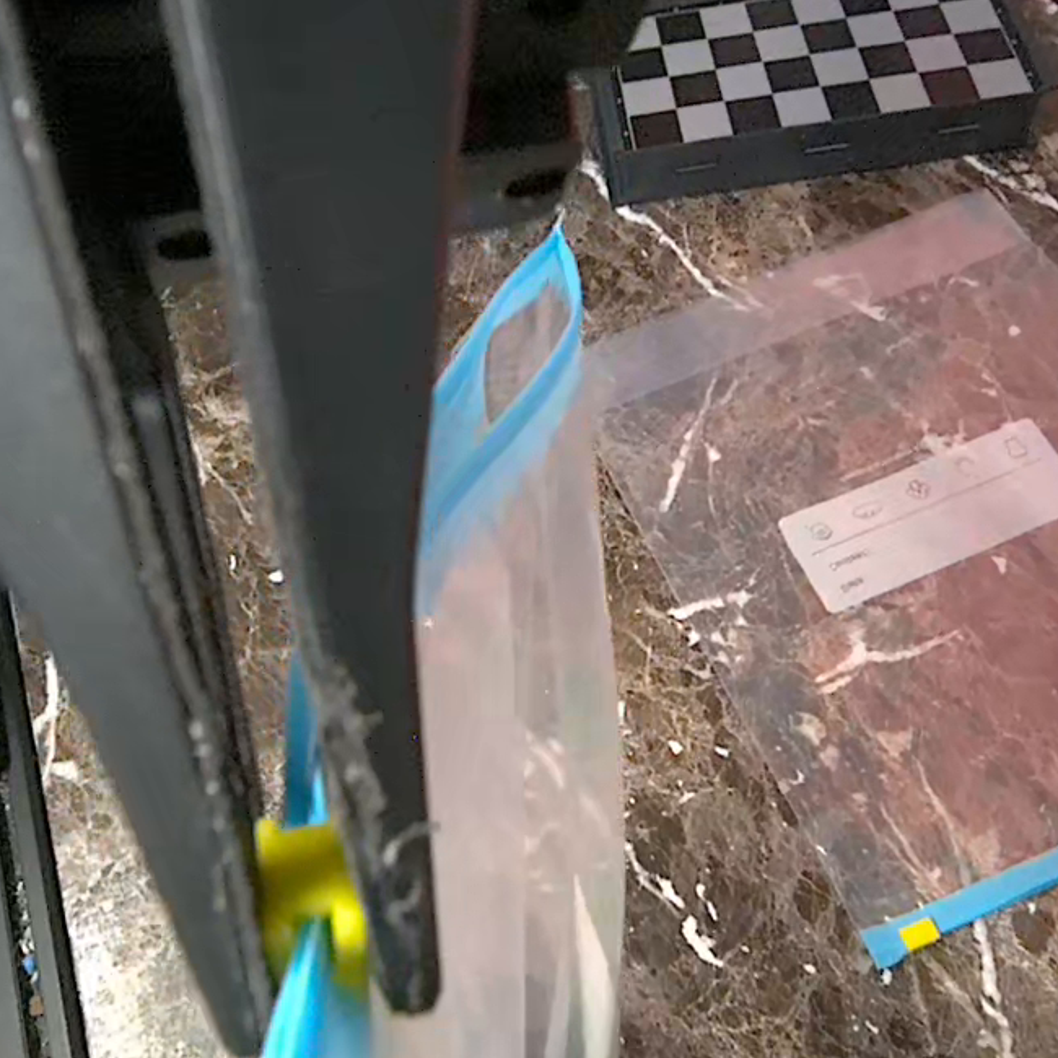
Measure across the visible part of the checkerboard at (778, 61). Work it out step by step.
True size ≈ 22.4 cm
Opposite edges: (618, 85), (1006, 29)
Apparent size = sqrt((1006 - 618)^2 + (85 - 29)^2) = 392 px
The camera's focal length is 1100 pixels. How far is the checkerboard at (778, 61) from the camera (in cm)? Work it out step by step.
Depth = focal length * true size / apparent size = 1100 * 22.4 / 392 = 62.9 cm
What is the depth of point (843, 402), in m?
0.561
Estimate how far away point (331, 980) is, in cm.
8.3
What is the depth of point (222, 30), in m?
0.070
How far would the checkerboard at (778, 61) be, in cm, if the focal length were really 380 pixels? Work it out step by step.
Depth = focal length * true size / apparent size = 380 * 22.4 / 392 = 21.7 cm
